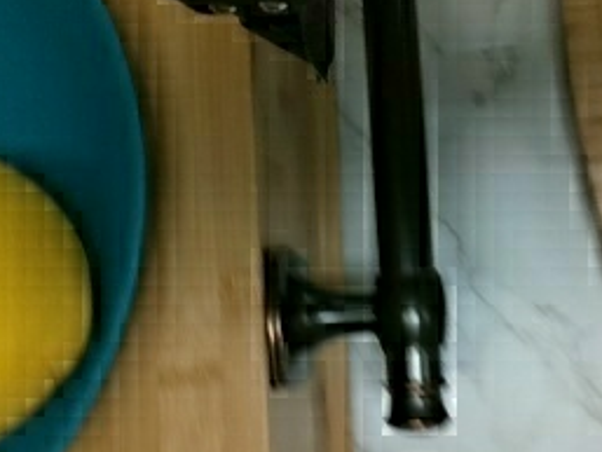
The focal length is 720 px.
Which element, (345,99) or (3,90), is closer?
(3,90)

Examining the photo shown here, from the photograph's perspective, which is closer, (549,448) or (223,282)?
(223,282)

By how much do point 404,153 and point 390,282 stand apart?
0.048 meters

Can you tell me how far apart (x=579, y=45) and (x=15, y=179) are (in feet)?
0.800

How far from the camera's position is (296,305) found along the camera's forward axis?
0.842ft

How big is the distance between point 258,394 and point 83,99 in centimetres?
11.1

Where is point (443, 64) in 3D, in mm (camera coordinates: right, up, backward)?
(71, 80, -353)

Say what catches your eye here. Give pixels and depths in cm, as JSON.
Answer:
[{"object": "black bar handle", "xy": [399, 183], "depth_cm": 26.4}]

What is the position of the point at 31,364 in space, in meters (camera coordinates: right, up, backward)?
(-0.069, -0.035, -0.193)

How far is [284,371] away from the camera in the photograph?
0.251 metres

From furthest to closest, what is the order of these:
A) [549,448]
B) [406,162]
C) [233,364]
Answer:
1. [549,448]
2. [406,162]
3. [233,364]

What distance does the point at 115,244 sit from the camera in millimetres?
227

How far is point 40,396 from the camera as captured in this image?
0.205 metres

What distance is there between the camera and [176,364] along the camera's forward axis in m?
0.237

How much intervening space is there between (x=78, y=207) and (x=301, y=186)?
0.101m

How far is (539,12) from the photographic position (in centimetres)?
34.2

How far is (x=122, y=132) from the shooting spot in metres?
0.228

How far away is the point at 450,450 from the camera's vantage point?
1.110 ft
